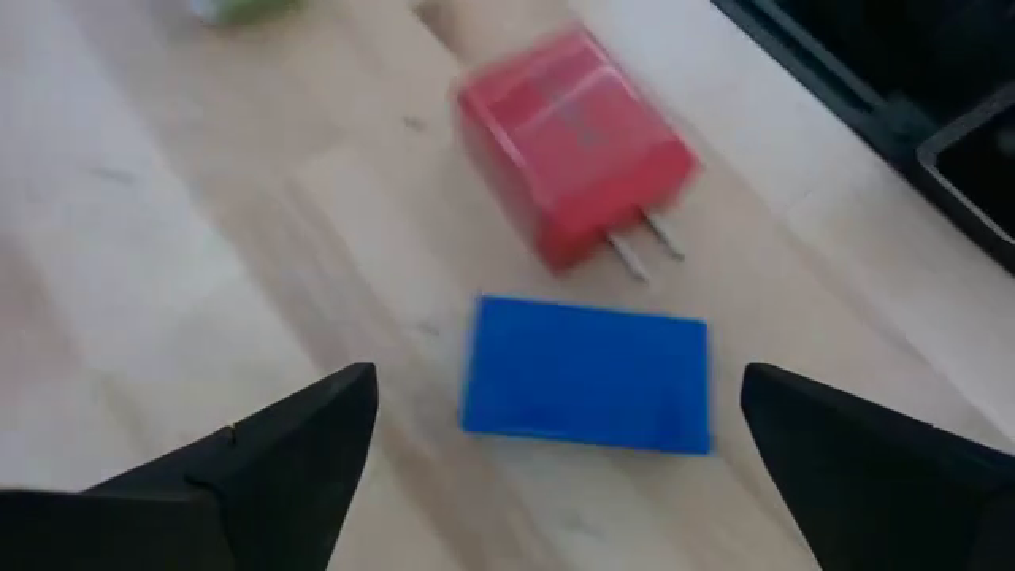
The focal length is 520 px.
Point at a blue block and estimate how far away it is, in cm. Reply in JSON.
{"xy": [587, 373], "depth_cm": 12.1}
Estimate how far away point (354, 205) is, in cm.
14.5
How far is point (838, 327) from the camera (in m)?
0.15
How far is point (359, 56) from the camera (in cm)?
15.9
